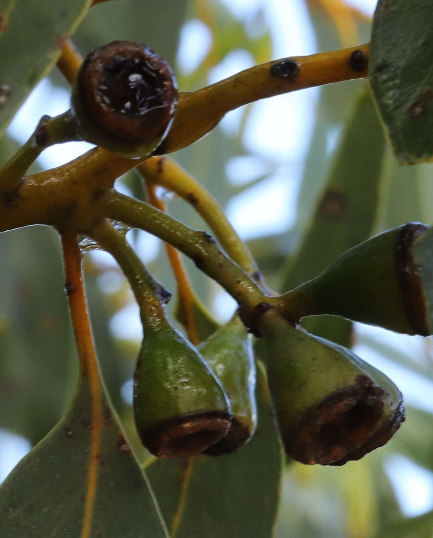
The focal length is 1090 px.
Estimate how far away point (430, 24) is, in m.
0.093
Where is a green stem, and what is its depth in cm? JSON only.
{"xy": [188, 247], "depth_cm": 9.4}
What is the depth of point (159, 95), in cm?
8.3
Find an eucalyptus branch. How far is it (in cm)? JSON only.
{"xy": [230, 98], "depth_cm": 9.3}
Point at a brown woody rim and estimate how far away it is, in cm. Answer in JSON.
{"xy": [343, 426], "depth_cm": 8.7}
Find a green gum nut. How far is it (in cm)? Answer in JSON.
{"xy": [325, 396], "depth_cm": 8.4}
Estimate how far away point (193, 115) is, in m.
0.093
